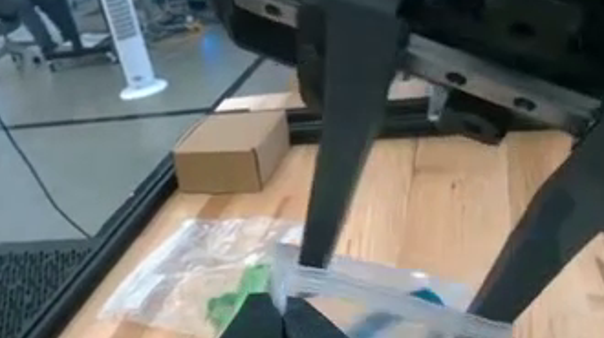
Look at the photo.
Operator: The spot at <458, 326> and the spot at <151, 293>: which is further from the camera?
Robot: spot at <151, 293>
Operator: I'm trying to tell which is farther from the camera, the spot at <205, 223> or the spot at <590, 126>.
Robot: spot at <205, 223>
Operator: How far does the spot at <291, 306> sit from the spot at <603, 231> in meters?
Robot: 0.096
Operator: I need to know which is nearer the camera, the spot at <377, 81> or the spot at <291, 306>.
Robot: spot at <291, 306>
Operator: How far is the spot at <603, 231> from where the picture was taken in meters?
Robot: 0.156
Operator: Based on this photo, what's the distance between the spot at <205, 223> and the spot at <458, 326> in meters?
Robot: 0.484
